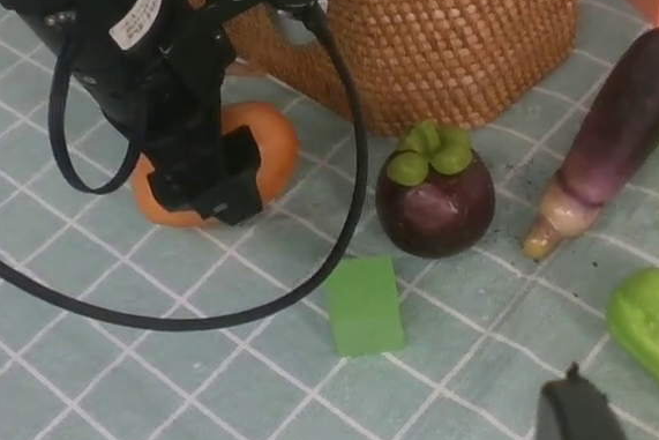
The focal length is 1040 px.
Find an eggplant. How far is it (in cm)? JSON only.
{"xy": [649, 89], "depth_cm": 56.7}
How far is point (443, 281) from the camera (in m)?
0.55
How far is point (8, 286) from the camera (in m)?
0.60
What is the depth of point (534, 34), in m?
0.60
